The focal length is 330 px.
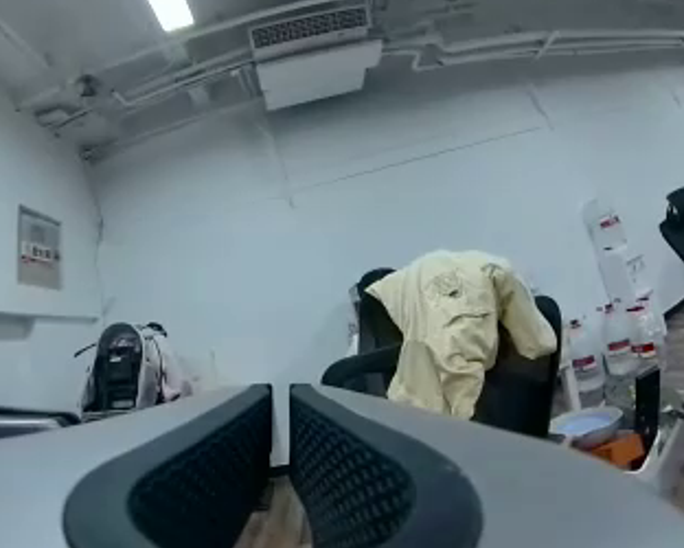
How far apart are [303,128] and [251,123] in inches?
19.14

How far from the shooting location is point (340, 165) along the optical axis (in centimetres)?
271.6

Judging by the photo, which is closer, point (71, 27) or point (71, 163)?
point (71, 27)

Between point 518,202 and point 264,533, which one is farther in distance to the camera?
point 518,202

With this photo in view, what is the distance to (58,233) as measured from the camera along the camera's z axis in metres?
1.988

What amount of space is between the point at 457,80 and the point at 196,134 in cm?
259.1

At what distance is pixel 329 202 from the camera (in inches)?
104.96

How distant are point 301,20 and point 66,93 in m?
1.878

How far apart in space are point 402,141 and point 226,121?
5.250 ft

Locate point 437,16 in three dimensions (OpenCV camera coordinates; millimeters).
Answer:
(901, -2142, 2339)

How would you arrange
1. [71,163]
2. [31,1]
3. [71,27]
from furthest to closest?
[71,163], [71,27], [31,1]

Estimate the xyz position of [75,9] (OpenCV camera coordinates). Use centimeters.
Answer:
(-169.5, -171.5, 131.6)

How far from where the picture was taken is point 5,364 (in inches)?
55.90

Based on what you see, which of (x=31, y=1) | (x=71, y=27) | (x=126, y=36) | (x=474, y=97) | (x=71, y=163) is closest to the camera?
(x=31, y=1)

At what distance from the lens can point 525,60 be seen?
3.014 meters

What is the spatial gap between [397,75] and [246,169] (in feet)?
5.684

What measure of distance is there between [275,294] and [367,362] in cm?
195.5

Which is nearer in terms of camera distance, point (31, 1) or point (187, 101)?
point (31, 1)

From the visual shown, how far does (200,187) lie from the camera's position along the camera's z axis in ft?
8.535

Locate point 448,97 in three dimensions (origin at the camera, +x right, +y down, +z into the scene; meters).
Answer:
(1.063, -1.638, 2.887)

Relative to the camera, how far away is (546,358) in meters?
0.664

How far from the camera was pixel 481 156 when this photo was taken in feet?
9.246

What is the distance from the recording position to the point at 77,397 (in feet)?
6.539
